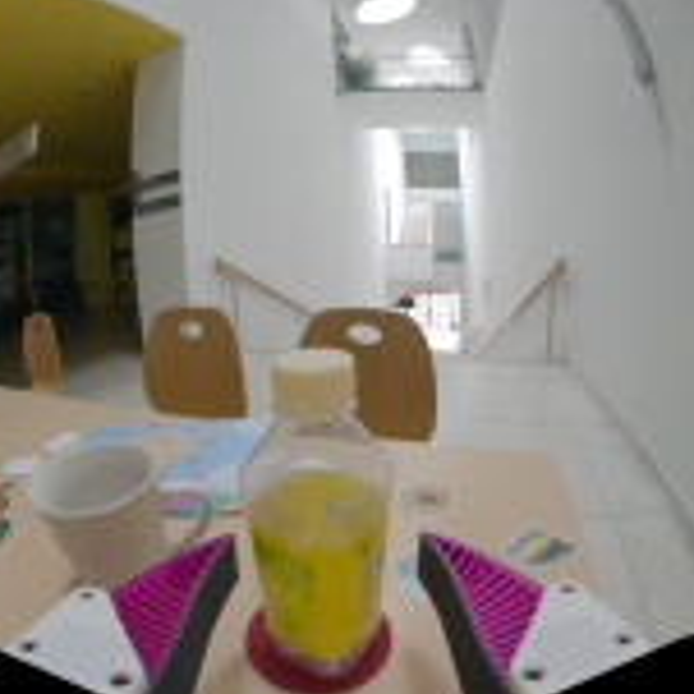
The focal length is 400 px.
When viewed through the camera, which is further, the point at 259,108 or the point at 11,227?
the point at 11,227

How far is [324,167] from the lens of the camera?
5.798 metres

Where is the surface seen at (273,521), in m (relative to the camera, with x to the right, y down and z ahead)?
(-0.027, 0.065, 0.138)

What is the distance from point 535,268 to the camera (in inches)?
153.51

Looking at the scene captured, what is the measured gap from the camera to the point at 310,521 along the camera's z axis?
136mm

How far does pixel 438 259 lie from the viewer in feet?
26.613

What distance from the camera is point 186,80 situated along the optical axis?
8.946 feet

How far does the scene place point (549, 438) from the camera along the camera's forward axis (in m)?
2.005

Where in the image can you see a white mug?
[98,498]

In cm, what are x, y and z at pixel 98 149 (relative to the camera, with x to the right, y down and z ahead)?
(-367.2, -314.5, 468.1)

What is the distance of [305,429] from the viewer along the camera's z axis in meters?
0.140

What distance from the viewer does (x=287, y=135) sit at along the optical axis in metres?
4.639

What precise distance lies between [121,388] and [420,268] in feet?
21.572

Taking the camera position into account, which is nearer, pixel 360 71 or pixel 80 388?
pixel 80 388

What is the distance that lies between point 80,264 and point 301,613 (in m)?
9.659

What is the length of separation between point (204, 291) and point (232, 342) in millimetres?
2611

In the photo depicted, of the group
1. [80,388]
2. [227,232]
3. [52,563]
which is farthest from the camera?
[227,232]

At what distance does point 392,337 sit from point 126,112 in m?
4.992

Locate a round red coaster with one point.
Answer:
(287, 673)

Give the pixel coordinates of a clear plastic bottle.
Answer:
(319, 530)

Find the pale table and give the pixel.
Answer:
(549, 466)
